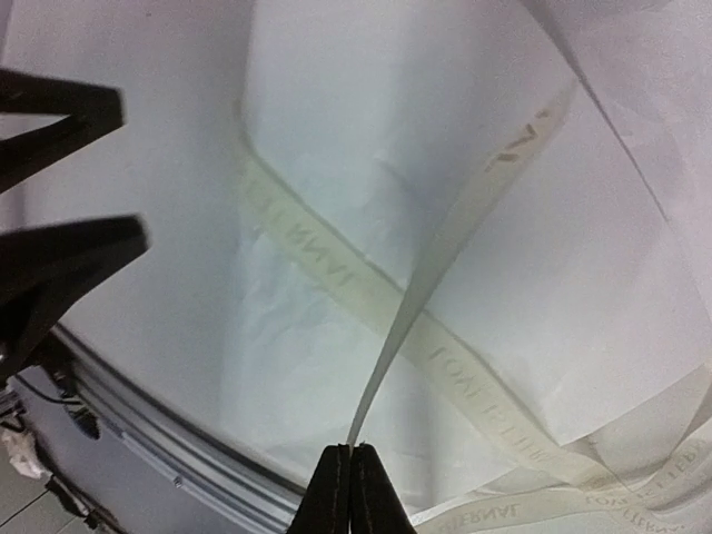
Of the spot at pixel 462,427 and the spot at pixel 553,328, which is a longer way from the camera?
the spot at pixel 462,427

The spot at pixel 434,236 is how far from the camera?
14.5cm

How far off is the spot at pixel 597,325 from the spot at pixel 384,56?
13.3cm

